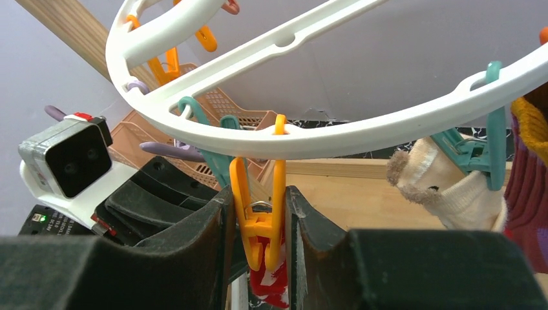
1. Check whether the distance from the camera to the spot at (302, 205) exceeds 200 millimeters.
no
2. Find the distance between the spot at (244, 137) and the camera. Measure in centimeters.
12.0 centimeters
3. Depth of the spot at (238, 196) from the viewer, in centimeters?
12.9 centimeters
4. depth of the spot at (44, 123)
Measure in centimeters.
62.5 centimeters
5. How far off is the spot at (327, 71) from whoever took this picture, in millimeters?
668 millimeters
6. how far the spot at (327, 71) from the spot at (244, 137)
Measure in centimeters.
59.9 centimeters
